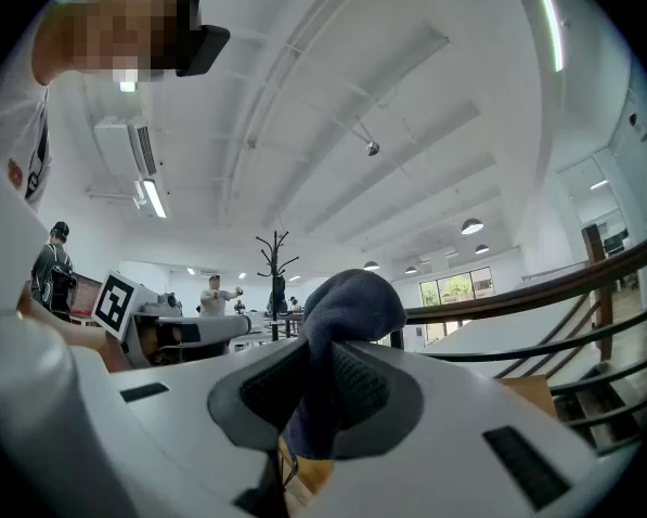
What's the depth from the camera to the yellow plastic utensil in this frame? I don't see a yellow plastic utensil.
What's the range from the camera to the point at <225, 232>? 555 centimeters
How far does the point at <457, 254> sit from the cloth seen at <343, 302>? 862 centimeters
